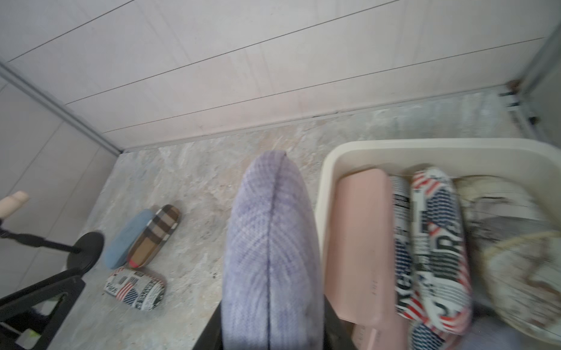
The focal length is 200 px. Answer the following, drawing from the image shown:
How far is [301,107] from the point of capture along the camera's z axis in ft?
1.859

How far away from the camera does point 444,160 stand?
26.2 cm

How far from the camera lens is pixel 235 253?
0.204 feet

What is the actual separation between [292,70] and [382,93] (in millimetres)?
227

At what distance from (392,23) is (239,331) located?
1.703ft

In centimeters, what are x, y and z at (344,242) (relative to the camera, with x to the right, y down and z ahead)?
(7.7, 7.7, 24.4)

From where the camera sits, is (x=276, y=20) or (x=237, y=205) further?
(x=276, y=20)

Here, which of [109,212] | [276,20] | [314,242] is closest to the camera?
[314,242]

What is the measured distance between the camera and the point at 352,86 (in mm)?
511

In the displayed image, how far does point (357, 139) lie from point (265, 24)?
30.4cm

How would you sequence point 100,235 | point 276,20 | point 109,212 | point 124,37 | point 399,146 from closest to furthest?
point 399,146
point 276,20
point 124,37
point 100,235
point 109,212

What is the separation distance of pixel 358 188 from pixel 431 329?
157 millimetres

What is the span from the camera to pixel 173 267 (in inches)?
18.28

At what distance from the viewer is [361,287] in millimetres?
206

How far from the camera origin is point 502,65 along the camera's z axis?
1.465 ft

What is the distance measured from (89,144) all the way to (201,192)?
50.9cm

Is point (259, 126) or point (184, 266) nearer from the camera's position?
point (184, 266)

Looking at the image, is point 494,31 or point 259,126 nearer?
point 494,31

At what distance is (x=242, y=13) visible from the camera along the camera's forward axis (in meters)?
0.405

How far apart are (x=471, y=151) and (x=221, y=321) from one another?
0.305 metres

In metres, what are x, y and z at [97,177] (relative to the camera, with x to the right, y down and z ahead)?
(-0.680, 0.009, 0.715)

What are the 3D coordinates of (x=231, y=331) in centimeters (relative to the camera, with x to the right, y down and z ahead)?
(-1.5, 4.4, 5.7)

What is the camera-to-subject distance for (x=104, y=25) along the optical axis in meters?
0.435
